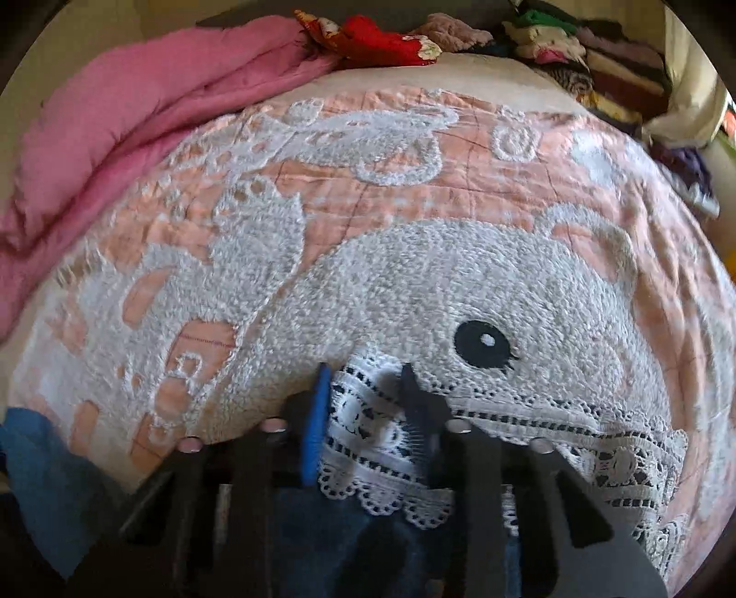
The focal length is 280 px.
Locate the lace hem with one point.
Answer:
(368,441)

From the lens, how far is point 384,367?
12.5cm

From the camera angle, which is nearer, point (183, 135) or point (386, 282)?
point (386, 282)

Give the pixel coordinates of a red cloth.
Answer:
(377, 39)

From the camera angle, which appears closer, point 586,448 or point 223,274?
point 586,448

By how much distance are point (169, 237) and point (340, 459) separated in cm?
23.0

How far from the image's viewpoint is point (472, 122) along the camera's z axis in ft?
0.913

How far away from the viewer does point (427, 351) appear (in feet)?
0.429

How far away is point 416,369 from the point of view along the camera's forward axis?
126 mm

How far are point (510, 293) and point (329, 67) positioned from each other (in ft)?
2.804

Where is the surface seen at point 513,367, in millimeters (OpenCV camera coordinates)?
(71, 31, 120)

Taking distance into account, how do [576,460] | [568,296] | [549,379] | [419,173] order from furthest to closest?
[419,173]
[568,296]
[549,379]
[576,460]

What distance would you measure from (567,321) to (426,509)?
0.121m

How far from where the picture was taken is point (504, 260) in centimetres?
15.6

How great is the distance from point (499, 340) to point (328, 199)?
0.153 meters

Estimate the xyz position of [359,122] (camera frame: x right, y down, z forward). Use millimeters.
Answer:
(-8, -221, 296)

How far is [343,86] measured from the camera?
0.483 m

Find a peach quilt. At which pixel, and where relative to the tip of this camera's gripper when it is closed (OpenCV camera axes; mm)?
(460,275), offset (52, -52, 23)

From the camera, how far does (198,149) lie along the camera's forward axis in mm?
314

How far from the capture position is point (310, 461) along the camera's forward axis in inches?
2.68

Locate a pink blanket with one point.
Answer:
(115, 152)
